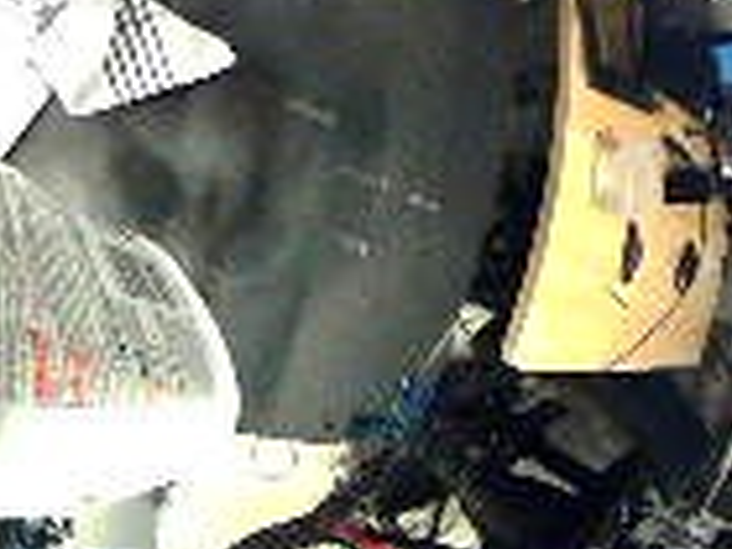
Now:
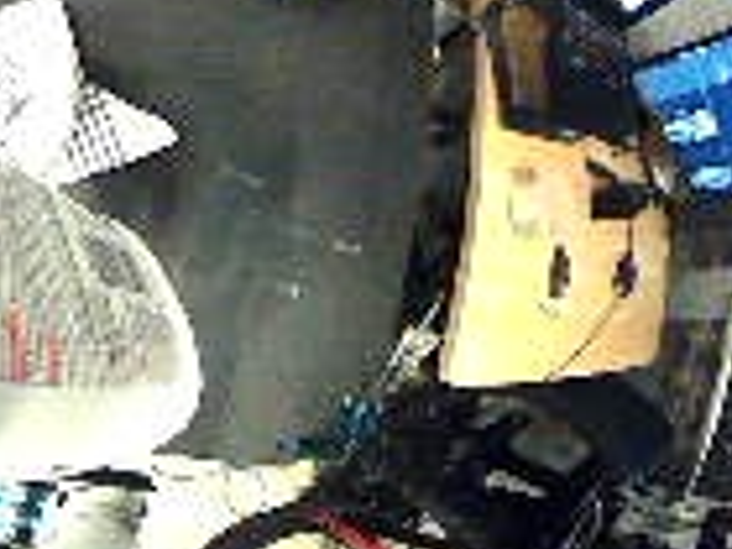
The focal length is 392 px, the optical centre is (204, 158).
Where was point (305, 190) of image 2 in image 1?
[378, 132]
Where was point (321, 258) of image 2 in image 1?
[391, 212]
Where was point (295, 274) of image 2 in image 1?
[362, 228]
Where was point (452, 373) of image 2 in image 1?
[518, 352]
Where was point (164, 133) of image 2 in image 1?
[220, 53]
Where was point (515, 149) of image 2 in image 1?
[599, 111]
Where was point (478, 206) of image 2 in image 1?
[560, 169]
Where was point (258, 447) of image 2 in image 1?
[306, 423]
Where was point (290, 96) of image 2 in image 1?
[367, 21]
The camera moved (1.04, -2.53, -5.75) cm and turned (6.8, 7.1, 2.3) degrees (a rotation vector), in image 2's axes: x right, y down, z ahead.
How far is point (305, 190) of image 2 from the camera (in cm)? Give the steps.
Same point in image 1: (378, 132)
Lens distortion: too large to triangulate
Depth ~ 45.0 cm
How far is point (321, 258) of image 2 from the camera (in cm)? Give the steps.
Same point in image 1: (391, 212)
Lens distortion: too large to triangulate
Depth ~ 44.3 cm
